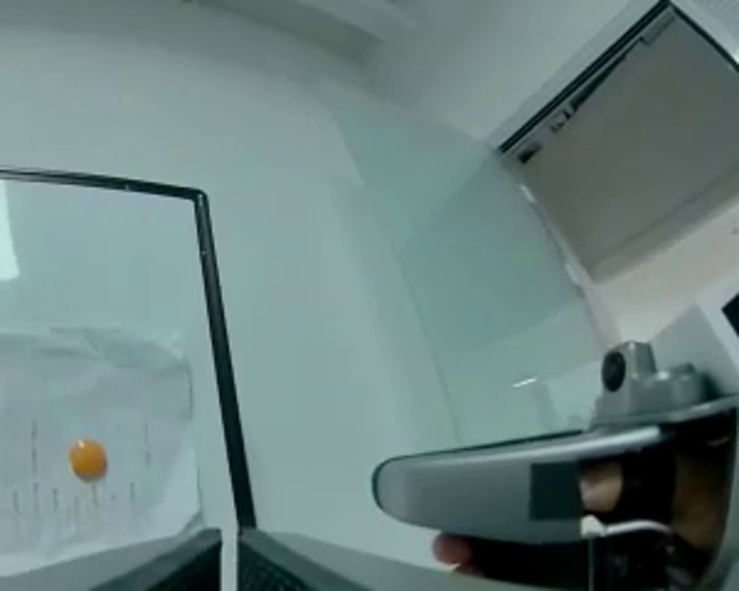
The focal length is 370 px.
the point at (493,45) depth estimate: 154 centimeters.
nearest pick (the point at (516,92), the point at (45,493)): The point at (45,493).
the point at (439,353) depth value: 68 centimeters.
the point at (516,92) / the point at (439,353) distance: 129 centimeters.
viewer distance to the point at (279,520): 58 centimeters.
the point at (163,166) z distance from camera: 83 centimeters.
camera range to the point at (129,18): 115 centimeters.
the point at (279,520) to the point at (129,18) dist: 184 centimeters.
